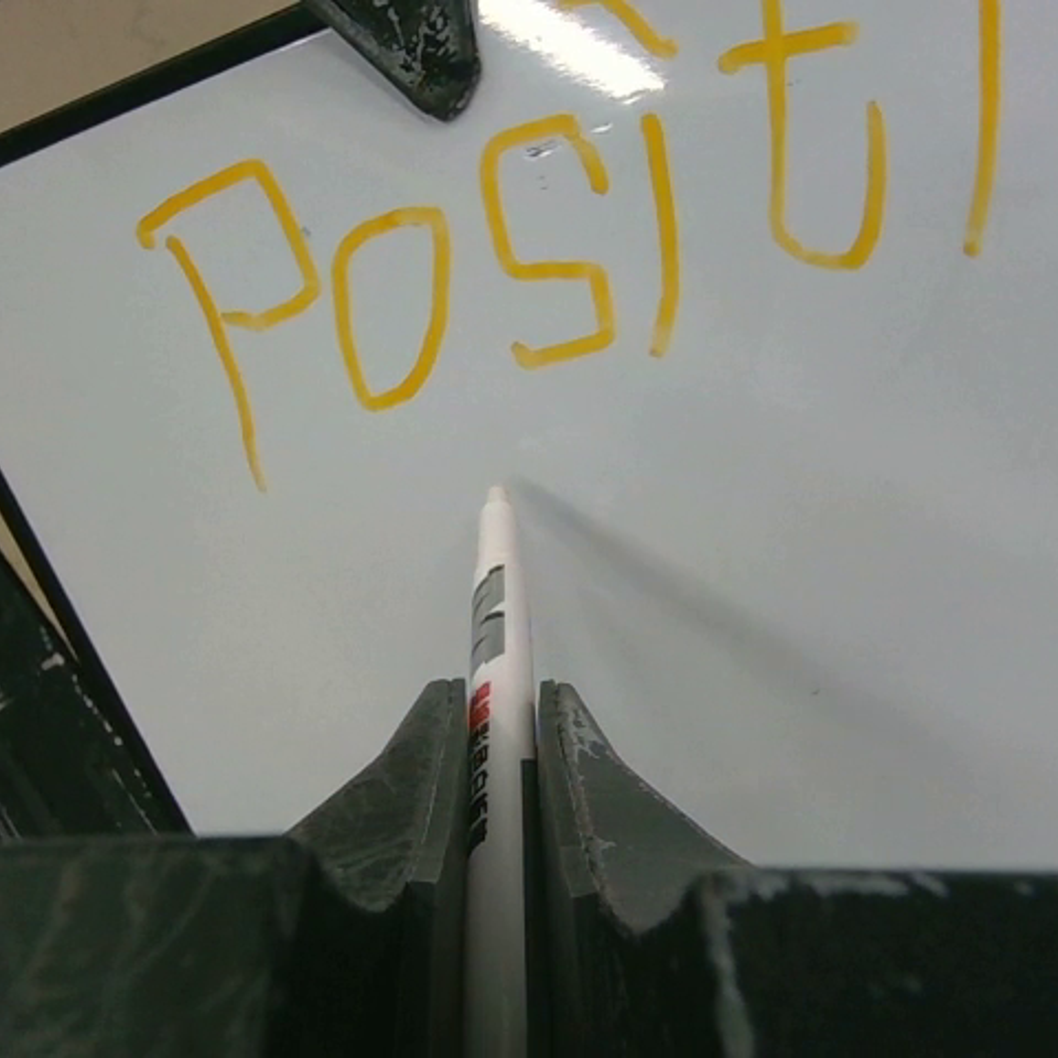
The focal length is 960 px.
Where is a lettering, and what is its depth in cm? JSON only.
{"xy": [408, 219], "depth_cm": 20.1}
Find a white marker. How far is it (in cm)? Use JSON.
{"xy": [499, 607], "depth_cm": 14.8}
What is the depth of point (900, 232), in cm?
18.1
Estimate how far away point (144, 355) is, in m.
0.224
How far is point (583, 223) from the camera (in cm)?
19.4
